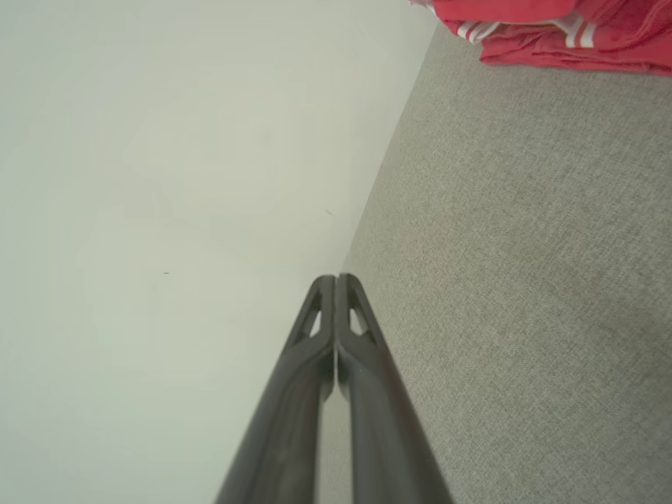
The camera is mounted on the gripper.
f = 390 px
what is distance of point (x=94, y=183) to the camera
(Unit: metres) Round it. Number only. 0.46
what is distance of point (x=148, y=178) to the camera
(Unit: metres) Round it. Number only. 0.48
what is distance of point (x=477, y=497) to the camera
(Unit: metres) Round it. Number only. 0.18
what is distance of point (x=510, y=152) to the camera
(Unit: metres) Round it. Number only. 0.24
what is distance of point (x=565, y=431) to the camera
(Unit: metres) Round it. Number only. 0.15
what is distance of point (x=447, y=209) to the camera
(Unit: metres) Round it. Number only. 0.29
